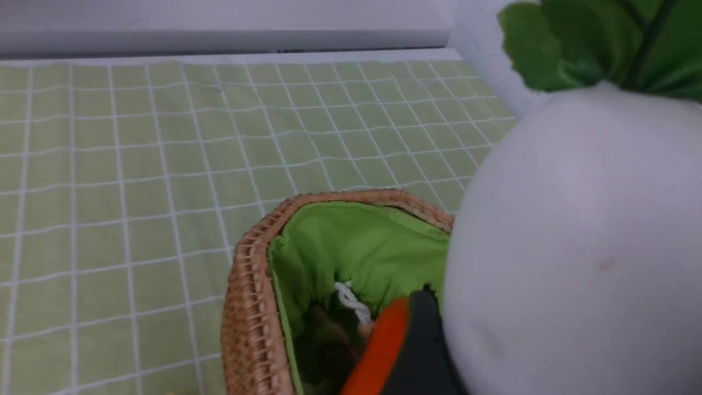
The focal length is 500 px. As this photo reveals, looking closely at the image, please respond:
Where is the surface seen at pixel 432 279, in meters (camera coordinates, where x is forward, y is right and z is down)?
(0.343, 0.049, 0.050)

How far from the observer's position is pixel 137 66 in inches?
23.94

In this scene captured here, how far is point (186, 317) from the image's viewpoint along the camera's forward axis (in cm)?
40.0

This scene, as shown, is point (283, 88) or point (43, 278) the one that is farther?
point (283, 88)

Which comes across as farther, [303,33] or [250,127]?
[303,33]

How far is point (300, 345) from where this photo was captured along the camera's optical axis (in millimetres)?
326

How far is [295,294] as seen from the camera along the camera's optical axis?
0.349m

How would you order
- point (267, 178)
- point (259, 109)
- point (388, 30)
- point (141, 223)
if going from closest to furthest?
point (141, 223), point (267, 178), point (259, 109), point (388, 30)

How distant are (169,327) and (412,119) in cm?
41.6

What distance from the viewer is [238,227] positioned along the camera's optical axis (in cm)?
47.6

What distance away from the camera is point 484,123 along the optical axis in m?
0.709

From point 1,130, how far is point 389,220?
0.403m

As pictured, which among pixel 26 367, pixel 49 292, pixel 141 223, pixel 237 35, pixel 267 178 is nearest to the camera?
pixel 26 367

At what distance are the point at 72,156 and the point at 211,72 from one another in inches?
8.34

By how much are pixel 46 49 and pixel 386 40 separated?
0.480m

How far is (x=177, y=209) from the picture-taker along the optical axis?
0.473 m

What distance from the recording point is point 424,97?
71.8cm

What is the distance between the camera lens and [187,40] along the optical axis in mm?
685

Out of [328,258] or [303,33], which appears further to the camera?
[303,33]

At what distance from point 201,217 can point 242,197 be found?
0.048 metres

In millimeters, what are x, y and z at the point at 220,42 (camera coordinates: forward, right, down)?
(705, -200, -232)

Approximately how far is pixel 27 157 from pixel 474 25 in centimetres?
63.1

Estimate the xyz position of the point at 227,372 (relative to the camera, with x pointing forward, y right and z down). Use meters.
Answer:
(0.337, -0.090, 0.112)
